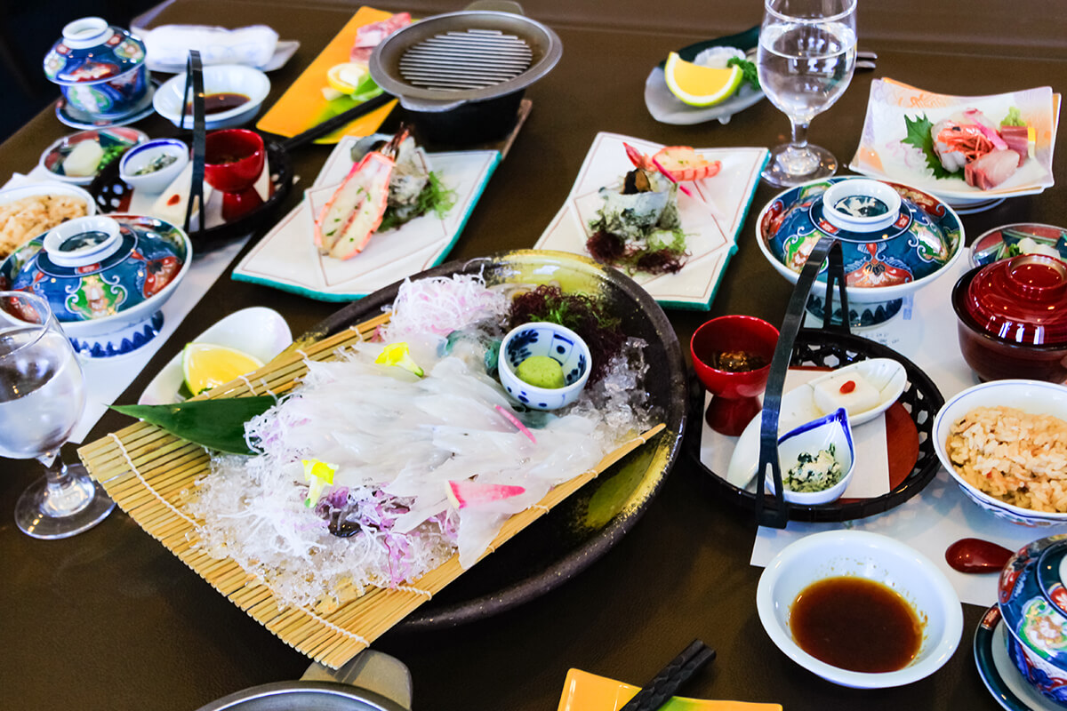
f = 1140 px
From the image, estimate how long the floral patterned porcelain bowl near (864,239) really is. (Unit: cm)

Around 14.9 cm, longest side.

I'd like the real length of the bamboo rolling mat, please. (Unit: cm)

Estimated 26.0 cm.

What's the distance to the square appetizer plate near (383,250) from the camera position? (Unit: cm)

About 100.2 cm from the camera.

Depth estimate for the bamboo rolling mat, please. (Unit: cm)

Depth: 74.5 cm.

